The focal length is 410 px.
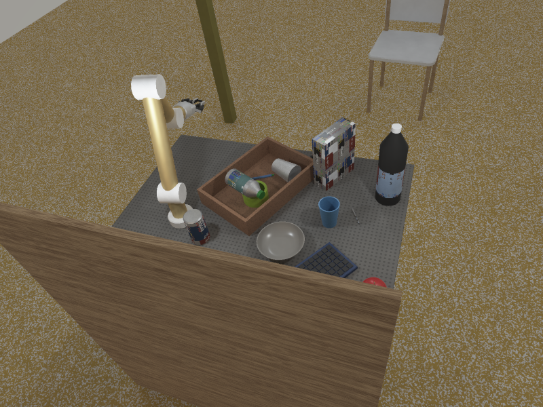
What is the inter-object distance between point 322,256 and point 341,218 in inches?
7.24

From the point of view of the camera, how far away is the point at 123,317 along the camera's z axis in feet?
4.082

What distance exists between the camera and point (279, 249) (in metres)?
1.369

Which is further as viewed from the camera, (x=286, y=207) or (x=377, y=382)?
(x=286, y=207)

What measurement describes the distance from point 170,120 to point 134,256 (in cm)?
66.0

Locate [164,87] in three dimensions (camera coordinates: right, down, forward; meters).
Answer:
(-0.327, -0.354, 1.259)

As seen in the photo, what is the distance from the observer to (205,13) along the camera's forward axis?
2.628 m

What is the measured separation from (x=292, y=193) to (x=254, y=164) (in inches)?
9.93

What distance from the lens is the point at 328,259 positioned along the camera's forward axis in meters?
1.303

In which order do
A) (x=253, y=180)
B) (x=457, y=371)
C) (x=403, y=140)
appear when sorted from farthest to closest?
(x=457, y=371) → (x=253, y=180) → (x=403, y=140)

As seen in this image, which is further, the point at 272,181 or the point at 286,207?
the point at 272,181

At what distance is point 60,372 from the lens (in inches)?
78.43

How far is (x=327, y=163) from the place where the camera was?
144.3 cm

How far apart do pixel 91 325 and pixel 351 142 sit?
1126mm

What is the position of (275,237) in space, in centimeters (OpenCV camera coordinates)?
(1.3, 11.7, 140.4)

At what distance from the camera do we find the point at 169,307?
1.060m

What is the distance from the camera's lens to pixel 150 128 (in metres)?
1.284
